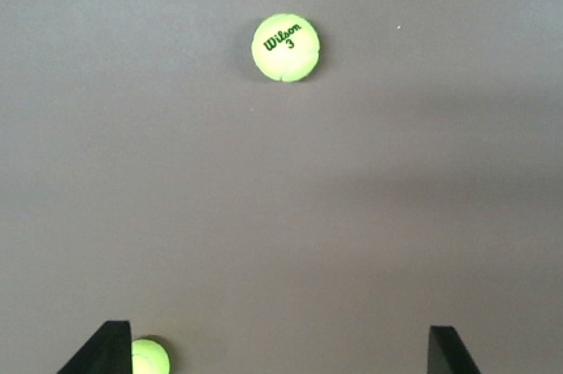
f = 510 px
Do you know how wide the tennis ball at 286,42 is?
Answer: 67 millimeters
